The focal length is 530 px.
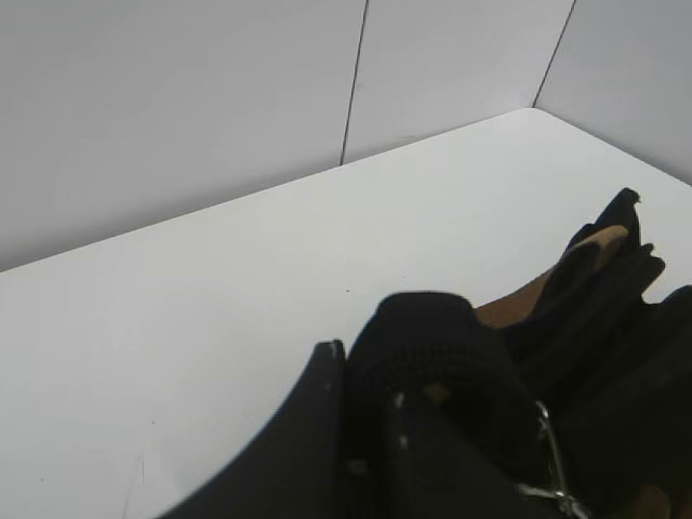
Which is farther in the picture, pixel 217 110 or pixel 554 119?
pixel 554 119

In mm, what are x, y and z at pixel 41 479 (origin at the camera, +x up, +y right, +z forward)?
(-122, -160, 278)

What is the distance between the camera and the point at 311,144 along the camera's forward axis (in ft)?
1.852

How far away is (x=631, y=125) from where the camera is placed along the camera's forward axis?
714mm

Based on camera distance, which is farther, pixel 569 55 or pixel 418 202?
pixel 569 55

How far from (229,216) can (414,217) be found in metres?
0.176

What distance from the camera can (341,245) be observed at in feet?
1.521

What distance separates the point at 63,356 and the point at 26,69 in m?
0.198

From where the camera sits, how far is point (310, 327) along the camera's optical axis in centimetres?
39.0

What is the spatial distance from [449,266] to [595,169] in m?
0.310

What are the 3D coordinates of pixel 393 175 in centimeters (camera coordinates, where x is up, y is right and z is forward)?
(7.4, 4.7, 56.8)

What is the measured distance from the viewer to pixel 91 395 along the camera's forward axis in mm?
318

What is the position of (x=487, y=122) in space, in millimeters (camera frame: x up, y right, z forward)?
(163, 184, 710)

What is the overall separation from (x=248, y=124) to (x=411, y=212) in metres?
0.179

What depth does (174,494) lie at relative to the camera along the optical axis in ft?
0.938

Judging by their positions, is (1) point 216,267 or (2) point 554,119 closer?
(1) point 216,267

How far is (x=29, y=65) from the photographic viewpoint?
36.8cm

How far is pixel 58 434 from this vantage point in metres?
0.297

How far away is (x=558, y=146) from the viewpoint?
0.694 meters

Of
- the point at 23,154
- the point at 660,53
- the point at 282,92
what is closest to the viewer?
the point at 23,154

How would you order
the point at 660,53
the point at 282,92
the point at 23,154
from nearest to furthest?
the point at 23,154
the point at 282,92
the point at 660,53

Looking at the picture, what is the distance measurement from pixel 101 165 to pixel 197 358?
195mm

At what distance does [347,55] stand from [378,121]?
10.3 cm
